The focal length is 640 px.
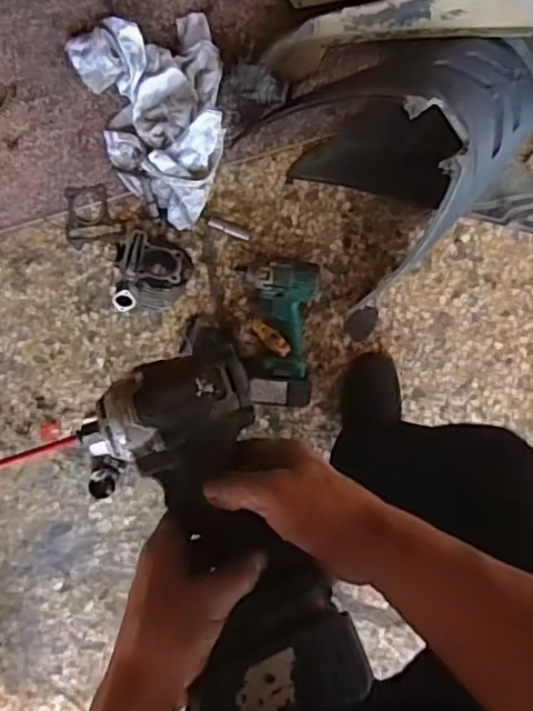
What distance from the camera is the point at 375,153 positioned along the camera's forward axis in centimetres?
105.2

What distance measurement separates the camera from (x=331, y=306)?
3.639 feet

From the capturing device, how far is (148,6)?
1004 mm

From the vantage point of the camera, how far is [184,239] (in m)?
1.082

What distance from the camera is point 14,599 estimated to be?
120.3cm

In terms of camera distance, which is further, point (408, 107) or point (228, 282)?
point (228, 282)

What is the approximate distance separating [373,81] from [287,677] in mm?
902

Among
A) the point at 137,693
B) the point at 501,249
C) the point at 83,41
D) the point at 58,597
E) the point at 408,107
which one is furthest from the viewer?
the point at 58,597

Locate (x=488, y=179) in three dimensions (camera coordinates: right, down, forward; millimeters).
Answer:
(349, -282, 1017)

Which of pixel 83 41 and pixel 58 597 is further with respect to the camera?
pixel 58 597

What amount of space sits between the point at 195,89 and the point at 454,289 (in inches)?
21.62

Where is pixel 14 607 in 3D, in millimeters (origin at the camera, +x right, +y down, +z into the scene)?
(-465, 456, 1204)

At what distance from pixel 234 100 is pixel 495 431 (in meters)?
0.678

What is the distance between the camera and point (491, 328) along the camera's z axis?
1.123m

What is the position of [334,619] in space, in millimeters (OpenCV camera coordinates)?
(42, 166, 438)

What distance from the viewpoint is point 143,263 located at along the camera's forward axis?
1032 millimetres

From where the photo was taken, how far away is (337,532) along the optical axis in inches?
15.92

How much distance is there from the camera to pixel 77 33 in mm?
1005

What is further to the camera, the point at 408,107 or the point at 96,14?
the point at 96,14

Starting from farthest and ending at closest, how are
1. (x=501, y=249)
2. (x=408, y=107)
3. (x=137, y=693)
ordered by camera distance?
(x=501, y=249) → (x=408, y=107) → (x=137, y=693)

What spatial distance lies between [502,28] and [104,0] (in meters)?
0.648

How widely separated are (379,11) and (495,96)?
0.742 ft
